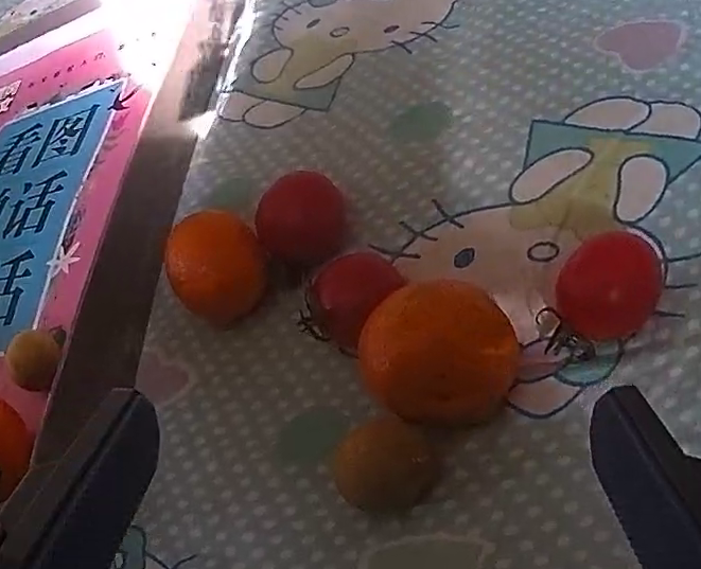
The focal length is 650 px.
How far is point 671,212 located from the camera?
180 mm

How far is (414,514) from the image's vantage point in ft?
0.549

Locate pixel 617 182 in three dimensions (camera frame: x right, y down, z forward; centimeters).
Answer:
(8.5, -3.1, 19.3)

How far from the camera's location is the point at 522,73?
9.22 inches

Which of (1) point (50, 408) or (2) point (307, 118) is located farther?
(2) point (307, 118)

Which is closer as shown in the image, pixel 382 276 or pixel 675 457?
pixel 675 457

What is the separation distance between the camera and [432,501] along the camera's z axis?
0.548 ft

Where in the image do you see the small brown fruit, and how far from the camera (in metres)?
(387, 462), 0.163 metres

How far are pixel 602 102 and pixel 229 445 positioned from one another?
173 millimetres

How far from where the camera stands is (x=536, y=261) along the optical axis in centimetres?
19.4

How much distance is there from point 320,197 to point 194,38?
133 millimetres

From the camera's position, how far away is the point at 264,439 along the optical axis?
0.199m

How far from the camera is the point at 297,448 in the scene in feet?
0.632

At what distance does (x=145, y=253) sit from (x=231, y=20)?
0.519 ft

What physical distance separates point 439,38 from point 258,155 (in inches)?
3.64

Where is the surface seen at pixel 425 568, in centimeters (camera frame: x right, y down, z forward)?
(1.9, 7.4, 15.7)

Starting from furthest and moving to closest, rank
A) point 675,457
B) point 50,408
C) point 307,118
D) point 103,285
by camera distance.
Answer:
point 307,118
point 103,285
point 50,408
point 675,457

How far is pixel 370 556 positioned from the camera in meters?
0.165
